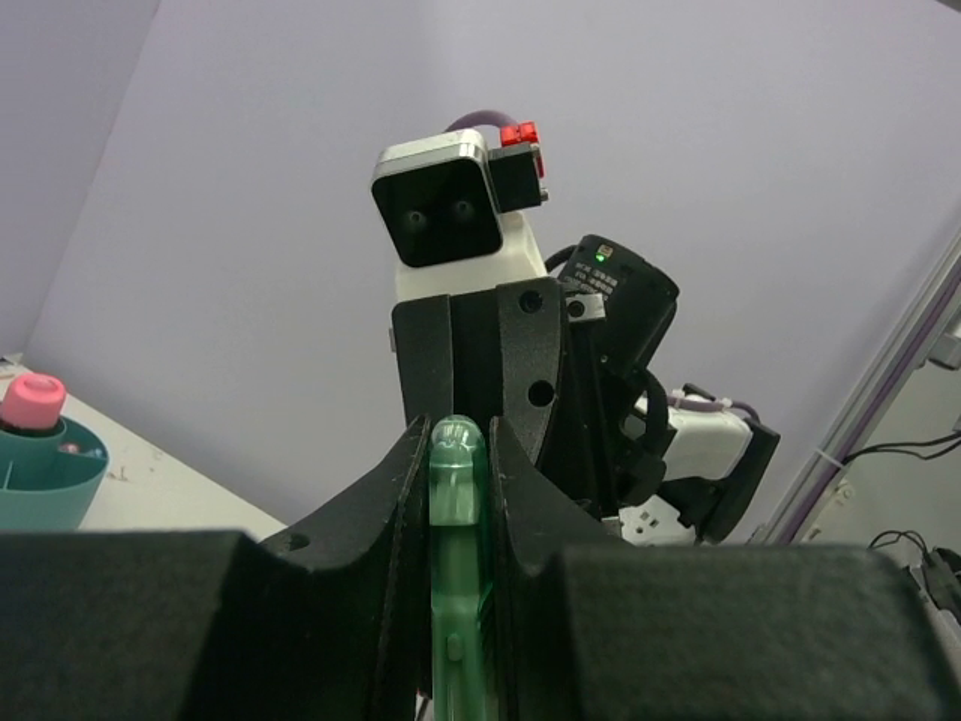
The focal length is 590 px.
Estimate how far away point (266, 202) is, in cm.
78.8
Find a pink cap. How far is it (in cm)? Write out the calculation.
Position in the image: (32, 406)
Edge pixels: (33, 373), (33, 428)
Size in pixels = 428 - 373 = 55 px
Real size ≈ 4.8 cm
Distance = focal length × real size / size in pixels = 590 × 4.8 / 55 = 51.5 cm
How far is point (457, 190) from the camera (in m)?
0.202
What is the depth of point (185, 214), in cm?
80.6
